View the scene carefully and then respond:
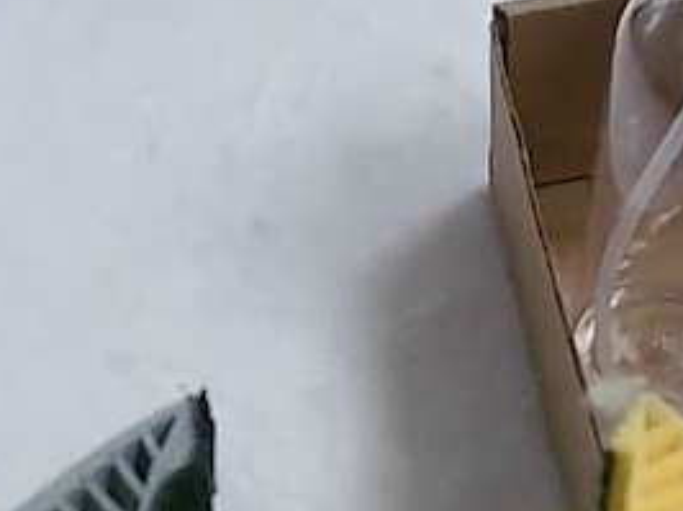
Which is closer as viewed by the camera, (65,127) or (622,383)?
(622,383)

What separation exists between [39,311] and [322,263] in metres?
0.06

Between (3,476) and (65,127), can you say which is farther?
(65,127)

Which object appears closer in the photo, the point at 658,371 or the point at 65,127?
the point at 658,371

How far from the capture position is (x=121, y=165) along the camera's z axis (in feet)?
0.92

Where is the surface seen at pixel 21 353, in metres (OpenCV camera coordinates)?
(-0.069, 0.021, 0.247)

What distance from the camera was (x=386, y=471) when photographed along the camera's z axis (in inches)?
8.82

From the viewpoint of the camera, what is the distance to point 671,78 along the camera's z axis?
0.18 m

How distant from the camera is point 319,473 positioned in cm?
22.4

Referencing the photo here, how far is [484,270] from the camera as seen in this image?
0.25m

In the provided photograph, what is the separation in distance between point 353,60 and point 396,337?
89 mm

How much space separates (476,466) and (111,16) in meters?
0.17

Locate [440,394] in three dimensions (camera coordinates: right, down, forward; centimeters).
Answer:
(2.0, 2.8, 23.4)

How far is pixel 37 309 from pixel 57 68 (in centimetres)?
8.2

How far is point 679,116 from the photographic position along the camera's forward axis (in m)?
0.18

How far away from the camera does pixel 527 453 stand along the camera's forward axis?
22.5 cm

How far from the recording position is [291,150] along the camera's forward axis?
0.28 metres

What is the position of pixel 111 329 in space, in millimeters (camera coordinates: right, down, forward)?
(-50, 16, 249)

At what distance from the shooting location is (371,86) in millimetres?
294

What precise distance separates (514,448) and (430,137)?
0.09 meters

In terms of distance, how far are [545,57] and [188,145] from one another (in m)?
0.09
